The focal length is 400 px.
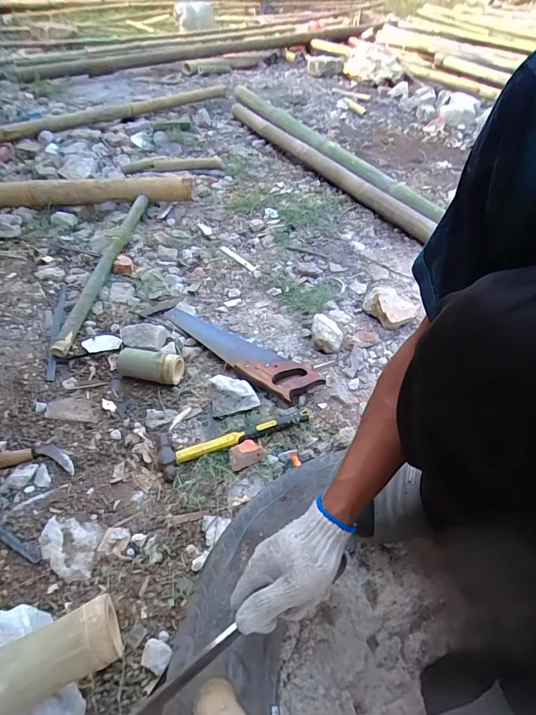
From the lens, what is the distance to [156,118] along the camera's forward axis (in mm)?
2003

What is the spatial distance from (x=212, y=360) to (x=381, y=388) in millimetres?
589

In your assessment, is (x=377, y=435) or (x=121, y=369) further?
(x=121, y=369)

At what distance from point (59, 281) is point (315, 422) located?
2.663ft

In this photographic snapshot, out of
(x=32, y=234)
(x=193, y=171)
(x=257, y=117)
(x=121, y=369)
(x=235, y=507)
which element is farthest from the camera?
(x=257, y=117)

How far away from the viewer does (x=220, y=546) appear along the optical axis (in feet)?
1.68

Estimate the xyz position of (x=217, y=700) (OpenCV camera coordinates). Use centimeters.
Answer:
(-4.6, 31.0, 35.7)

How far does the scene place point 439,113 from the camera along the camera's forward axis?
2.26 metres

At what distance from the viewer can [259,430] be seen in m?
0.80

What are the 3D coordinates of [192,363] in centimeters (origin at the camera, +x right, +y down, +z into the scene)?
(-18.3, 1.4, 95.6)

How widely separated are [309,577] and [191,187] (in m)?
1.46

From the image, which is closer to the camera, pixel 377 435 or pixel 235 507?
pixel 377 435

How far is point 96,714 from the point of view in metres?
0.52

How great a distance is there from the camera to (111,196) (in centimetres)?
142.5

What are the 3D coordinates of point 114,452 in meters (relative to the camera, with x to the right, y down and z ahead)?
(-0.304, 0.189, 0.784)

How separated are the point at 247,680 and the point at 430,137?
2.39m

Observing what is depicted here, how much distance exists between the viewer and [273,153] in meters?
1.91

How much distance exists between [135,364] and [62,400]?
0.557ft

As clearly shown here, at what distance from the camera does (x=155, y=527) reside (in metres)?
0.69

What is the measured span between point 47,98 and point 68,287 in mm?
1749

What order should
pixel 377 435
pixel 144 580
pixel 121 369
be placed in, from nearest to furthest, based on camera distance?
pixel 377 435 < pixel 144 580 < pixel 121 369

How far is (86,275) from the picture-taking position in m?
1.14
